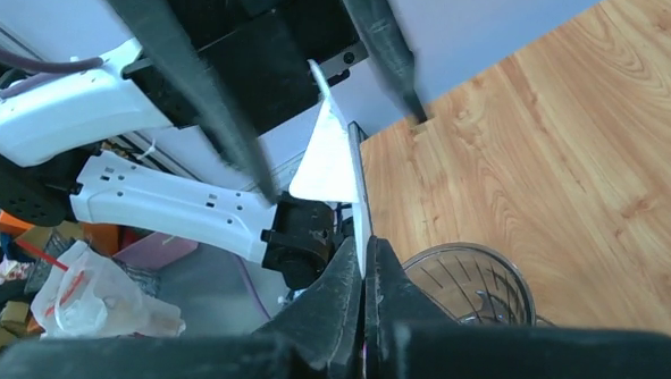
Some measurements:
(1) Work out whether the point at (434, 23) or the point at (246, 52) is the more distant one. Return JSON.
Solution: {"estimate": "point at (434, 23)"}
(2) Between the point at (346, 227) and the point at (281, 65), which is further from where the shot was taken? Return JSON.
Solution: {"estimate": "point at (346, 227)"}
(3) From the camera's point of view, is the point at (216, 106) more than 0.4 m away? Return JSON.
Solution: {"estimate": false}
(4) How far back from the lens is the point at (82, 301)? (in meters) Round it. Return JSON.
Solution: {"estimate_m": 0.64}
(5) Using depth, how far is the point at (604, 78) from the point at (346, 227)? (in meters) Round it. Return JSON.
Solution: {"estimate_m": 0.36}
